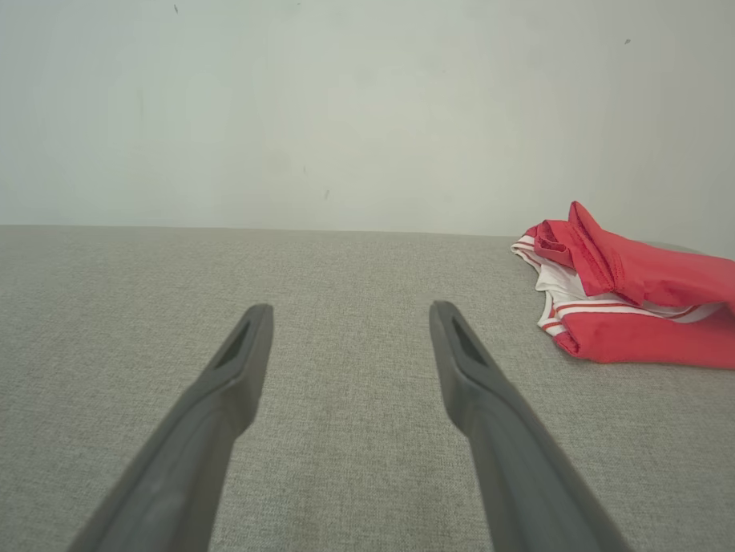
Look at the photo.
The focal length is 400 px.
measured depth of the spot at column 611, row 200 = 23 in
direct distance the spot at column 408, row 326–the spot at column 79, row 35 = 25 in
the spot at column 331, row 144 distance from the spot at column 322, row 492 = 20 in
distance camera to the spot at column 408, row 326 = 11 in
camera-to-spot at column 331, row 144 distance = 23 in
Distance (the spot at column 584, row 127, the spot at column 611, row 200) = 4 in
